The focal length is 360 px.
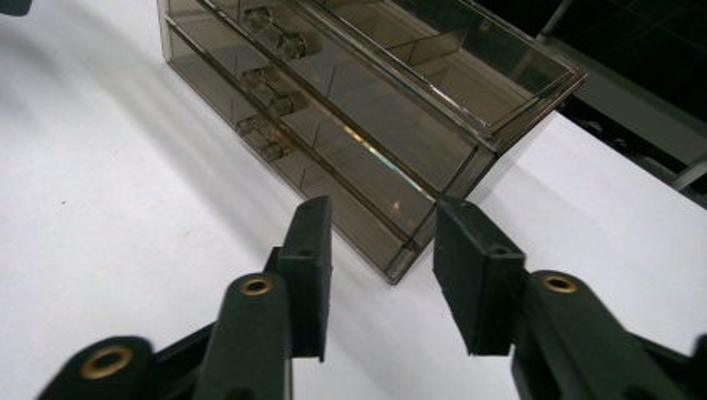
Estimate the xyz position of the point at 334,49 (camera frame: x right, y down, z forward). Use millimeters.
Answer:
(-8, -66, 158)

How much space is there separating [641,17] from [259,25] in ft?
6.353

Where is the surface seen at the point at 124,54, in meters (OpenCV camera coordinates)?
(-0.168, -0.107, 0.264)

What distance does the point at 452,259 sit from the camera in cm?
8.9

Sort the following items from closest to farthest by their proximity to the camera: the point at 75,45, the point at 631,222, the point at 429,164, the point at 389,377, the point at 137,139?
1. the point at 429,164
2. the point at 389,377
3. the point at 137,139
4. the point at 75,45
5. the point at 631,222

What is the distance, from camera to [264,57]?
0.627 ft

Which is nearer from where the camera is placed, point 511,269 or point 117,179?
point 511,269

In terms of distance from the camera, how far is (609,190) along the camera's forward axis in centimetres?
33.1

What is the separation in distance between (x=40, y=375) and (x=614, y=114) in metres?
1.876

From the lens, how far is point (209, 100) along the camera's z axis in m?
0.251

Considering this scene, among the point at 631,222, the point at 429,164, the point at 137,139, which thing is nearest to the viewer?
the point at 429,164

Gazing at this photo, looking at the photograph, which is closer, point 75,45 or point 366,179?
point 366,179

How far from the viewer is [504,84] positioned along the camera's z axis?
0.782ft

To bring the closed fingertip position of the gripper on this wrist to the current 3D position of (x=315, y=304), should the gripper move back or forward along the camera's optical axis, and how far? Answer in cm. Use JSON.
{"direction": "back", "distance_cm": 4.0}

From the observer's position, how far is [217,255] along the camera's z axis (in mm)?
187

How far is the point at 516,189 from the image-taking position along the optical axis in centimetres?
29.3

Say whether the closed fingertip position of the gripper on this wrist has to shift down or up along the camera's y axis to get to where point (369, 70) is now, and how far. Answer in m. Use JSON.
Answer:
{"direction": "up", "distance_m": 0.060}

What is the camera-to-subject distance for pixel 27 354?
0.141 metres

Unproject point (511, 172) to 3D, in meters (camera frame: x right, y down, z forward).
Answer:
(0.133, -0.023, 0.305)

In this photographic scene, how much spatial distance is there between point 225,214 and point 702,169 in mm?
1806

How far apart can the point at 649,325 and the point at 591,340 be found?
0.253m

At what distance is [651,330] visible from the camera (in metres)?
0.236

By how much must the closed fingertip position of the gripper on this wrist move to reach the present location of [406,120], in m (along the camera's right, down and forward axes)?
(0.013, -0.039, 0.036)

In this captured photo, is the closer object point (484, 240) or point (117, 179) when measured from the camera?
point (484, 240)

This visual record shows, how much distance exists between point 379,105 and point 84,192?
6.30 inches

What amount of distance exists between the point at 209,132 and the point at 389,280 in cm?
15.1

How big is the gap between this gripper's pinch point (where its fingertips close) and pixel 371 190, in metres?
0.070
